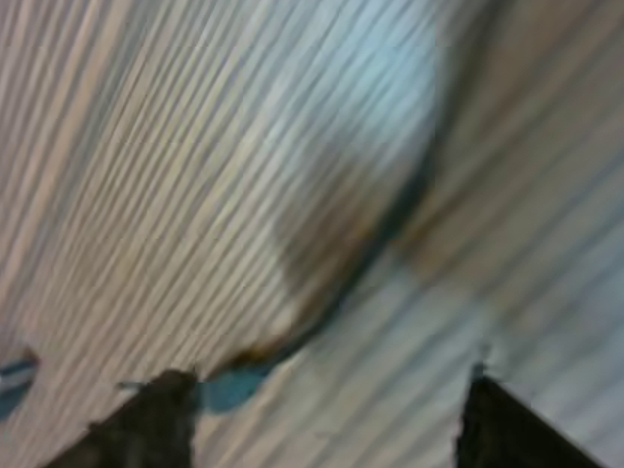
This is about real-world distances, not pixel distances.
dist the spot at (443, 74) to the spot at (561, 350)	0.07 meters
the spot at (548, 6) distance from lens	0.10 meters
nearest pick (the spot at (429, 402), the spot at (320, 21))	The spot at (320, 21)
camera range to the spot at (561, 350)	0.12 meters
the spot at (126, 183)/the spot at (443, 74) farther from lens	The spot at (126, 183)
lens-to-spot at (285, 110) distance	0.12 meters
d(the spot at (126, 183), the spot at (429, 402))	0.11 meters
